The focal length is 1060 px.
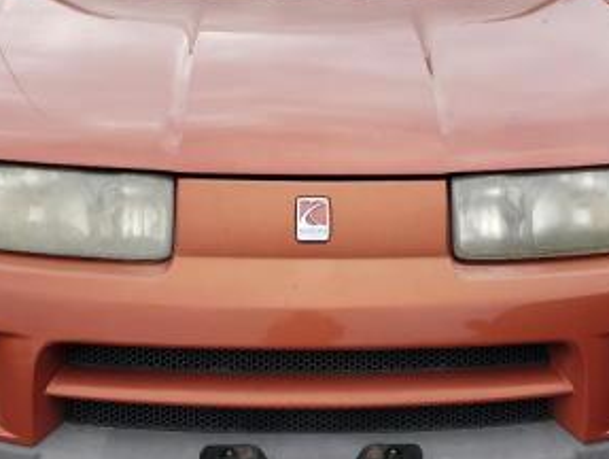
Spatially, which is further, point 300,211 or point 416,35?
point 416,35

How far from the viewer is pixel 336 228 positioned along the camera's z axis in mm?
1741

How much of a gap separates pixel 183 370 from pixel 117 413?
137 millimetres

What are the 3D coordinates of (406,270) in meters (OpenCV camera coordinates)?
(0.17, 0.07, 1.74)

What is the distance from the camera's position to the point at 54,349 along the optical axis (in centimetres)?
175

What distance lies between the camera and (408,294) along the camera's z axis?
172 cm

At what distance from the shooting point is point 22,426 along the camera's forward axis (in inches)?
69.1

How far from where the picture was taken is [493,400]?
1.75 metres

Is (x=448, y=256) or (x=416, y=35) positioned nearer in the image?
(x=448, y=256)

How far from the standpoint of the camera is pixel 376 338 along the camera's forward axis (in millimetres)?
1701

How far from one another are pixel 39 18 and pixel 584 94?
3.94 feet

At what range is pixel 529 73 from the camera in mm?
2038

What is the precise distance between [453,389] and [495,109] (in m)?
0.51

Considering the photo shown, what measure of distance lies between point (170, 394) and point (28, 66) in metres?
0.75

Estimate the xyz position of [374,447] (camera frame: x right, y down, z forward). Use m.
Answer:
(0.11, 0.35, 1.73)

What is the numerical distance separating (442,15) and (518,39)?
0.23 metres

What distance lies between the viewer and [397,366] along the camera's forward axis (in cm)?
178

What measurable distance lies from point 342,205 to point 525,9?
38.6 inches

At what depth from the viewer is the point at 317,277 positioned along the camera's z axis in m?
1.72

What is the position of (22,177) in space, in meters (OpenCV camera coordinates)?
(-0.48, -0.09, 1.82)
